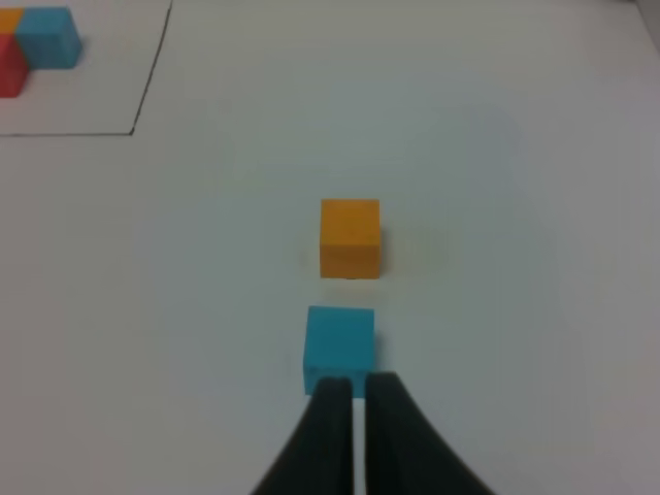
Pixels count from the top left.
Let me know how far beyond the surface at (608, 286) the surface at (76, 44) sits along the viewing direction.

around 155 millimeters

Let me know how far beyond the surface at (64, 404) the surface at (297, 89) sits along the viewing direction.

around 188 millimeters

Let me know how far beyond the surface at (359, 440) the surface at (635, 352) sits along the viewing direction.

around 299 millimeters

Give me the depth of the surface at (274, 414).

around 381 millimeters

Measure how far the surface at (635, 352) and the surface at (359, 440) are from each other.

around 356 millimeters

